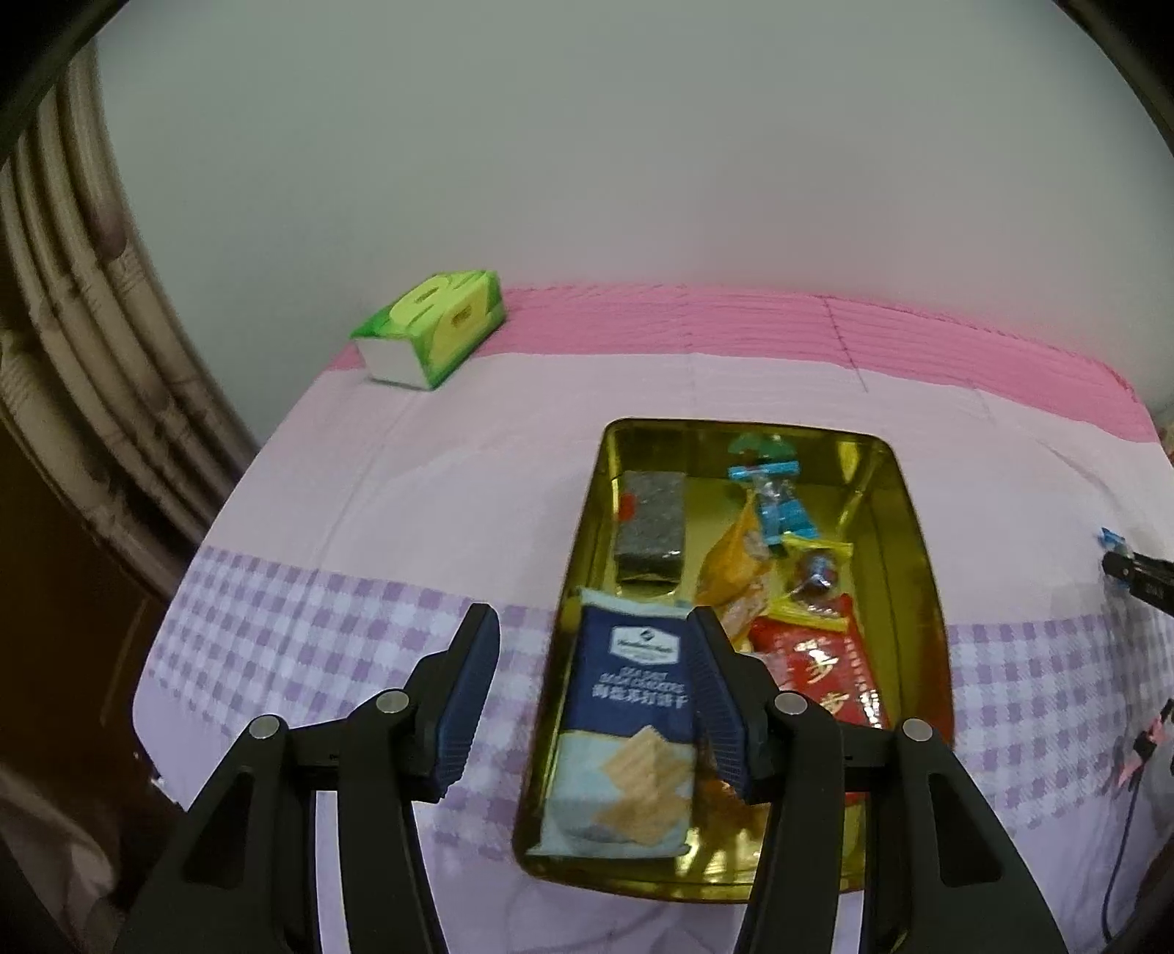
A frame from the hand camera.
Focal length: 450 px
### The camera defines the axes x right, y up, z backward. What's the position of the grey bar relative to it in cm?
(3.3, -1.7, -23.7)

